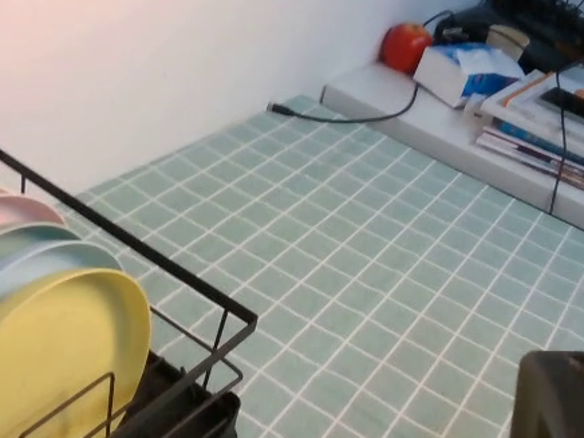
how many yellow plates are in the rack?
there's one yellow plate in the rack.
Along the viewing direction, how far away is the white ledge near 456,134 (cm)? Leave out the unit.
114.4
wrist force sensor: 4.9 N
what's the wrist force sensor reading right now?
the wrist force sensor reads 4.9 N.
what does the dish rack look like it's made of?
black metal wire
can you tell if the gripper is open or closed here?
can't tell from this view
